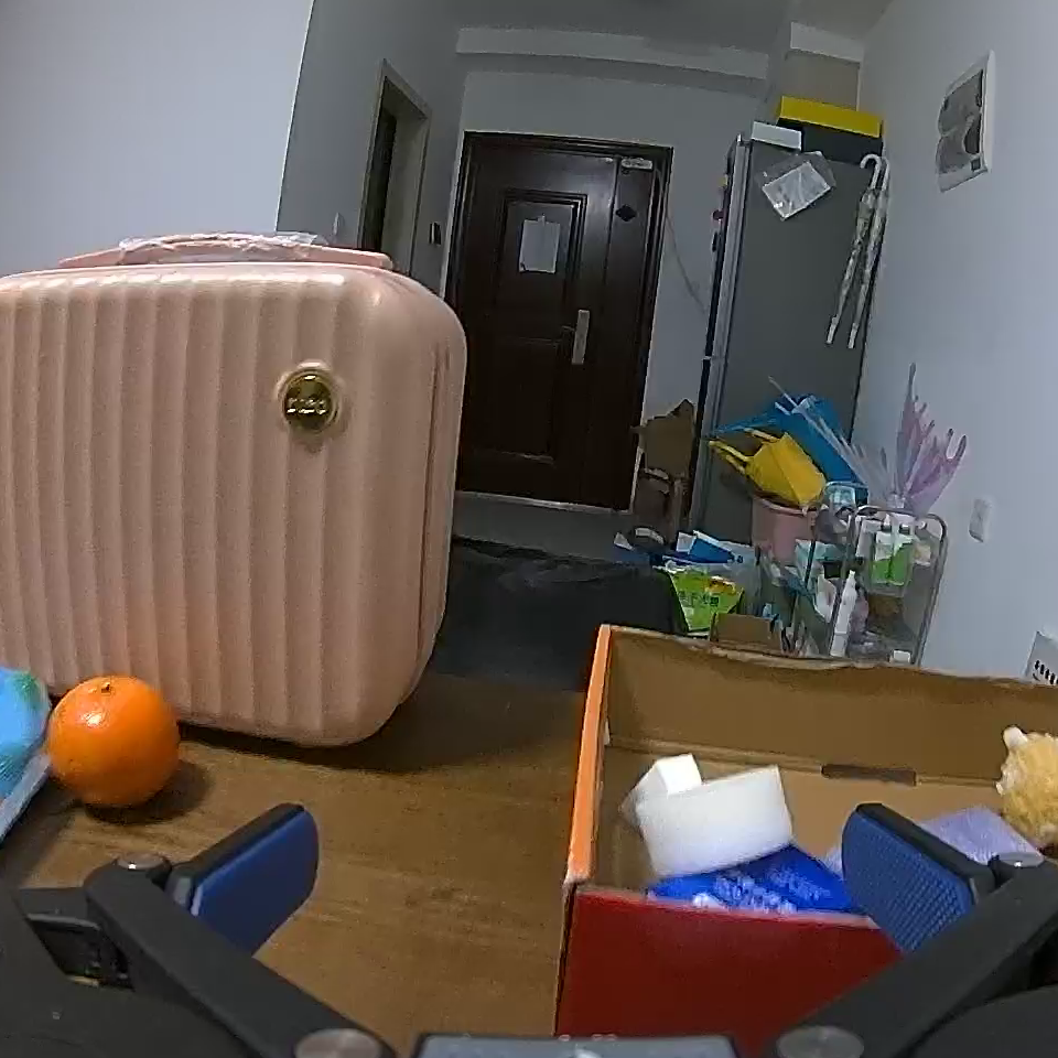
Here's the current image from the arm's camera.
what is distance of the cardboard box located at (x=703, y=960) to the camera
approximately 21.8 cm
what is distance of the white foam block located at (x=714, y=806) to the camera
approximately 29.9 cm
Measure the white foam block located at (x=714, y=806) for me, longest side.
approximately 5.6 cm
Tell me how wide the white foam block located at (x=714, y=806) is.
approximately 3.3 cm
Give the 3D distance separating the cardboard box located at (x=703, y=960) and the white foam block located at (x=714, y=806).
approximately 8.6 cm
